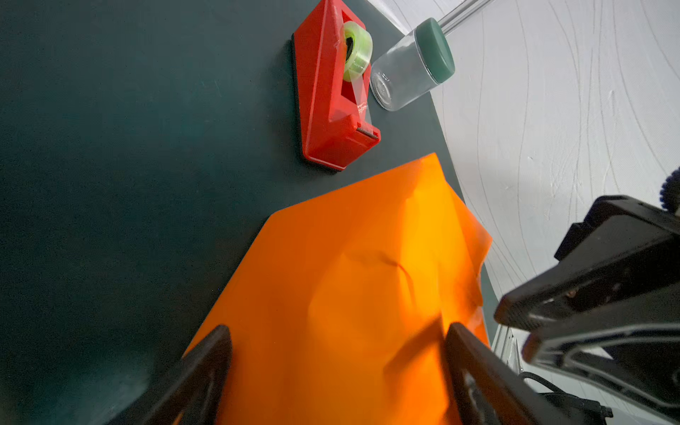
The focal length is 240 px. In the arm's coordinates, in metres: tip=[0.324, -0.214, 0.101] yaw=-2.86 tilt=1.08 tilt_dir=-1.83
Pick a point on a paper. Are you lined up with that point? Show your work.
Paper: at (350, 287)
Spot straight below the gripper: (335, 342)
Offset right in the picture ≈ -0.006 m (measured in the arm's xy plane; from this camera angle, the point appears right of the landing spot)
Offset up in the picture ≈ 0.018 m
Picture right, in the arm's axes = (cos(yaw), sin(yaw)) = (cos(-2.86), sin(-2.86)) = (-0.961, -0.278)
Picture up, in the arm's axes = (-sin(yaw), cos(yaw)) = (0.278, -0.961)
Move = offset right × picture right + offset up × picture up = -0.006 × (-0.961, -0.278) + 0.018 × (0.278, -0.961) = (0.011, -0.016) m
Target = tip + move = (0.324, -0.214) + (0.011, -0.016) = (0.335, -0.230) m
Length of the move = √(0.011² + (-0.016)²) = 0.019 m
Lined up (within 0.02 m)? 0.019 < 0.02, so yes
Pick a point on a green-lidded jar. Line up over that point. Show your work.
Green-lidded jar: at (408, 62)
Spot straight below the gripper: (335, 342)
Offset right in the picture ≈ 0.175 m
Offset up in the picture ≈ 0.321 m
Picture right, in the arm's axes = (cos(yaw), sin(yaw)) = (cos(-2.86), sin(-2.86)) = (-0.961, -0.278)
Picture up, in the arm's axes = (-sin(yaw), cos(yaw)) = (0.278, -0.961)
Move = offset right × picture right + offset up × picture up = 0.175 × (-0.961, -0.278) + 0.321 × (0.278, -0.961) = (-0.079, -0.357) m
Target = tip + move = (0.324, -0.214) + (-0.079, -0.357) = (0.245, -0.571) m
Length of the move = √((-0.079)² + (-0.357)²) = 0.366 m
Already lined up (within 0.02 m)? 0.366 ≥ 0.02, so no
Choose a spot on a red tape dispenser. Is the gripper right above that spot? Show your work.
Red tape dispenser: at (331, 103)
Spot straight below the gripper: (335, 342)
Offset right in the picture ≈ 0.044 m
Offset up in the picture ≈ 0.179 m
Picture right, in the arm's axes = (cos(yaw), sin(yaw)) = (cos(-2.86), sin(-2.86)) = (-0.961, -0.278)
Picture up, in the arm's axes = (-sin(yaw), cos(yaw)) = (0.278, -0.961)
Move = offset right × picture right + offset up × picture up = 0.044 × (-0.961, -0.278) + 0.179 × (0.278, -0.961) = (0.007, -0.184) m
Target = tip + move = (0.324, -0.214) + (0.007, -0.184) = (0.331, -0.398) m
Length of the move = √(0.007² + (-0.184)²) = 0.184 m
Lined up (within 0.02 m)? 0.184 ≥ 0.02, so no
